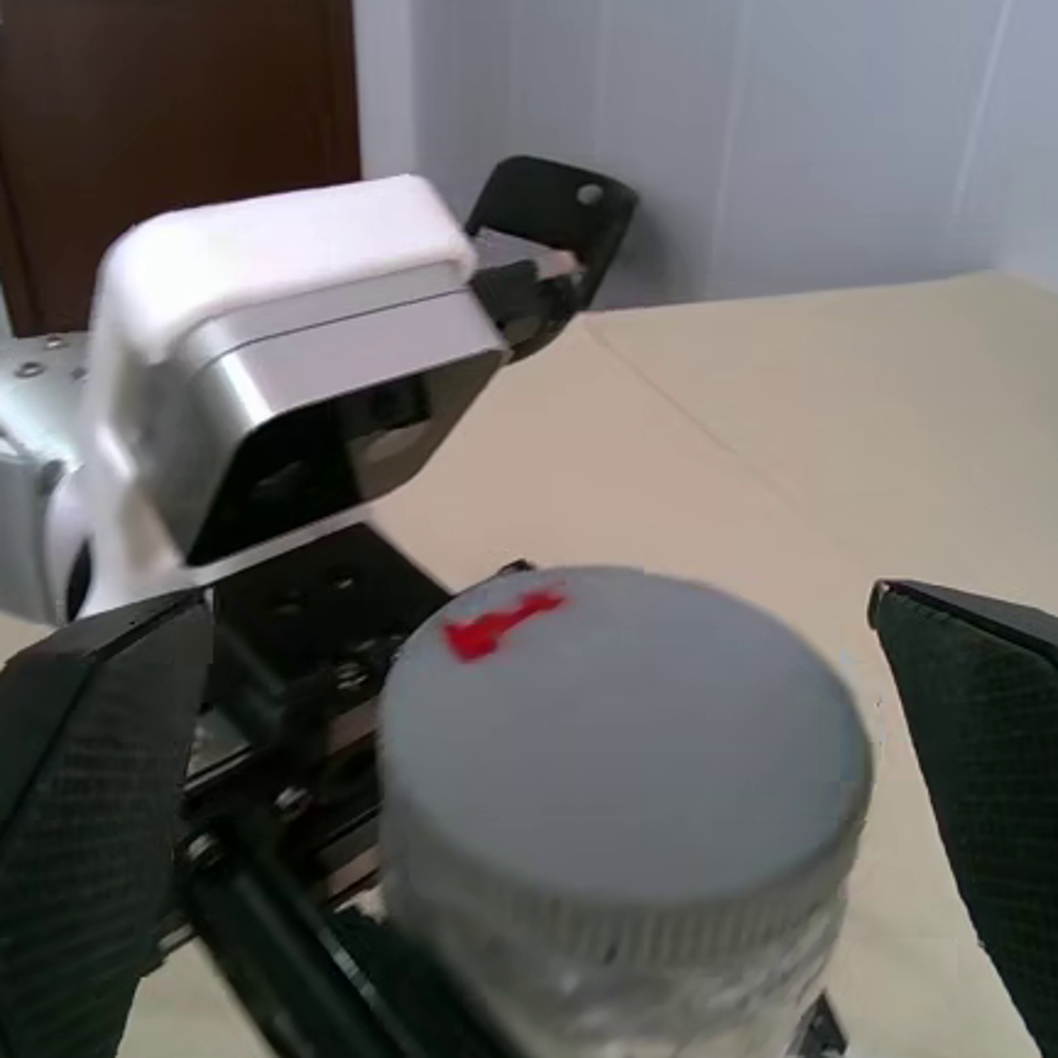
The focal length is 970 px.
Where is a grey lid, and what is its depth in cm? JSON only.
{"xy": [637, 780], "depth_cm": 8.4}
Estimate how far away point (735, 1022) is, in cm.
8.4
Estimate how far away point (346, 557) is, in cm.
16.1
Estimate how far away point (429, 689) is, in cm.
9.4
